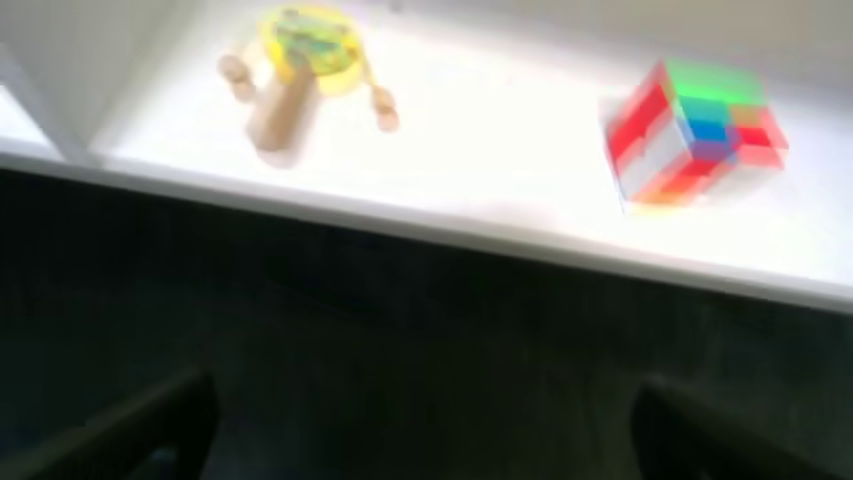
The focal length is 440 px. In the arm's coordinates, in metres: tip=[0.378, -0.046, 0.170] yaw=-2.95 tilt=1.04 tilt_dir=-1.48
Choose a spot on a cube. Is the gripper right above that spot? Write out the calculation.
Cube: at (696, 130)
Spot straight below the gripper: (371, 449)
Offset right in the picture ≈ 0.125 m
Offset up in the picture ≈ 0.123 m
Picture right, in the arm's axes = (cos(yaw), sin(yaw)) = (cos(-2.95), sin(-2.95)) = (-0.982, -0.190)
Picture up, in the arm's axes = (-sin(yaw), cos(yaw)) = (0.190, -0.982)
Move = offset right × picture right + offset up × picture up = 0.125 × (-0.982, -0.190) + 0.123 × (0.190, -0.982) = (-0.099, -0.145) m
Goal = tip + move = (0.378, -0.046) + (-0.099, -0.145) = (0.279, -0.191) m
Length of the move = √((-0.099)² + (-0.145)²) = 0.176 m
Lined up (within 0.02 m)? 0.176 ≥ 0.02, so no
